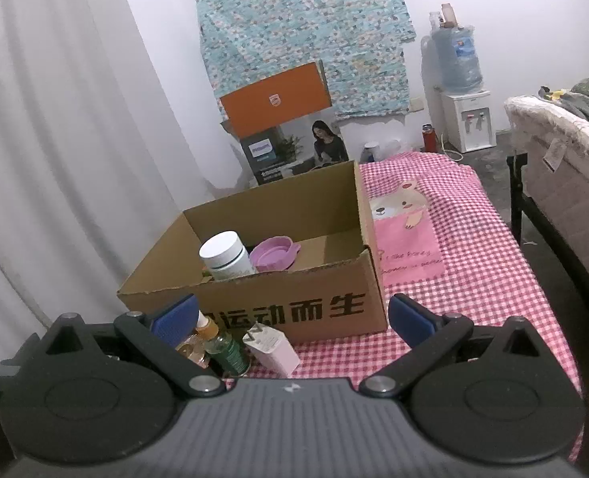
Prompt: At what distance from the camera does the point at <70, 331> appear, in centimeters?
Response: I'd say 6.8 cm.

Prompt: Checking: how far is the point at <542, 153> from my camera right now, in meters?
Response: About 0.492 m from the camera.

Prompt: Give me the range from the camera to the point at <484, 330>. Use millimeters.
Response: That's 76 mm.

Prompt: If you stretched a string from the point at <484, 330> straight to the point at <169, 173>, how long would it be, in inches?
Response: Close to 69.0 in.

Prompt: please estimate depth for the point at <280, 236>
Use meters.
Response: Maybe 0.491 m.

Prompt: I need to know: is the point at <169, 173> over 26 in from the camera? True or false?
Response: True.

